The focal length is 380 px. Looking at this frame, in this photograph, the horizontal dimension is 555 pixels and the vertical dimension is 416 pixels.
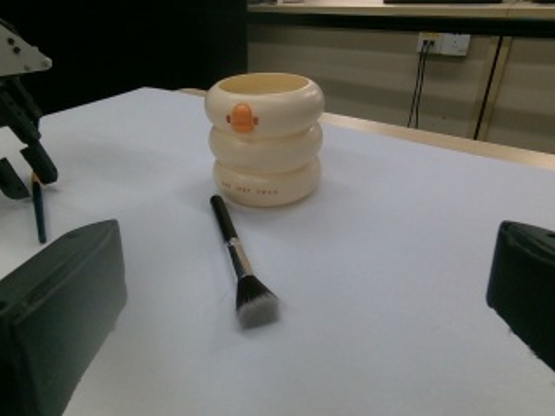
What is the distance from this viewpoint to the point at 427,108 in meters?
1.48

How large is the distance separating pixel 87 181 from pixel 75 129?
0.19 meters

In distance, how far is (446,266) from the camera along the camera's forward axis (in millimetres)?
264

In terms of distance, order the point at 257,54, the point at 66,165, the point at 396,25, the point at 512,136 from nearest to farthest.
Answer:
the point at 66,165 < the point at 396,25 < the point at 512,136 < the point at 257,54

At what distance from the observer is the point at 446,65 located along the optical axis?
1373 mm

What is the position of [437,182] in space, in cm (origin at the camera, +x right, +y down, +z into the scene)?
(15.6, -2.5, 36.8)

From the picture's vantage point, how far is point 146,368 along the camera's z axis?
0.20 meters

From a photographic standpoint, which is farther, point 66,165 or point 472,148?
point 472,148

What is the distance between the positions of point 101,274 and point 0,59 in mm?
318

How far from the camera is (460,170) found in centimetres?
38.8

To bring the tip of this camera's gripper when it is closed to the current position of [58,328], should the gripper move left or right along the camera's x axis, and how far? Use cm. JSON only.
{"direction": "left", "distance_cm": 4.3}

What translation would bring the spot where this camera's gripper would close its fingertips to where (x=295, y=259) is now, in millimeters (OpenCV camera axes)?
(6, 31, 163)

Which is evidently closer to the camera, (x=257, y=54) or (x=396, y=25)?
(x=396, y=25)

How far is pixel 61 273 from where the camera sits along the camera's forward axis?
2.48 inches

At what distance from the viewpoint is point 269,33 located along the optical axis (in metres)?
1.71

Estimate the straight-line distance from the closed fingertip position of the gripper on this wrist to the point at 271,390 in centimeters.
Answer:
11.4

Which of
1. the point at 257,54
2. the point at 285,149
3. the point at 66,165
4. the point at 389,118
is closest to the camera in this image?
the point at 285,149

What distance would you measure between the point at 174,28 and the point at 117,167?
0.90m

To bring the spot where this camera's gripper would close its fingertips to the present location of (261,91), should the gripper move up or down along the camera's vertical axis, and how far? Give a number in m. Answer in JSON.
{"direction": "up", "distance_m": 0.118}

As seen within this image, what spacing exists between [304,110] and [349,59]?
1.40 m

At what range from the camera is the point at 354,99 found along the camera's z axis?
1.62 m

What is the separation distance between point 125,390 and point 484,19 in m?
1.14

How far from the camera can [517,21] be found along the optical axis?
0.93m

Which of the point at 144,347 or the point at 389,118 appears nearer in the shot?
the point at 144,347

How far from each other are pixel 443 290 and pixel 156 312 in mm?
183

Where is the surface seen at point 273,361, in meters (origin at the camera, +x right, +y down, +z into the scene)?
(-0.002, 0.083, 0.202)

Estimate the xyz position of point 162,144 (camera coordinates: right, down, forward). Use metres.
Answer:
(-0.145, -0.080, 0.472)
